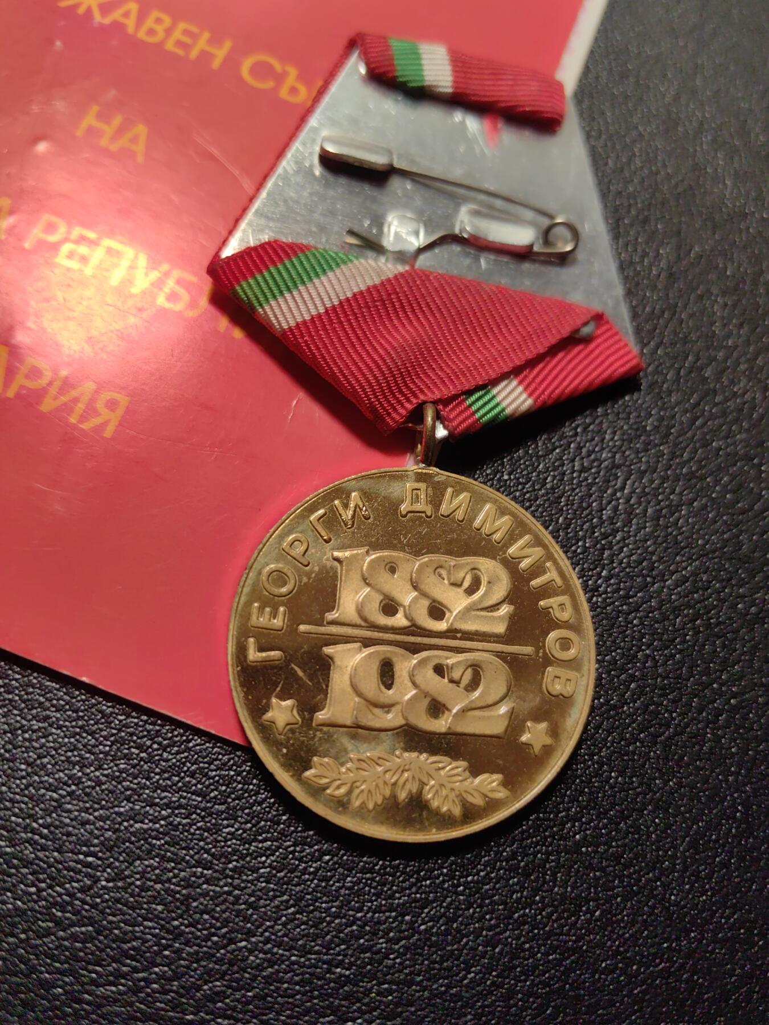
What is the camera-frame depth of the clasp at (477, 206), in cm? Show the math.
Opposite edges: (319, 159), (579, 234)
Actual size parallel to the image plane ≈ 2.9 cm
Apparent size = √((579 − 319)² + (234 − 159)²) = 271 px
Focal length ≈ 800 px
Depth = focal length × actual size / apparent size = 800 × 2.9 / 271 = 8.6 cm
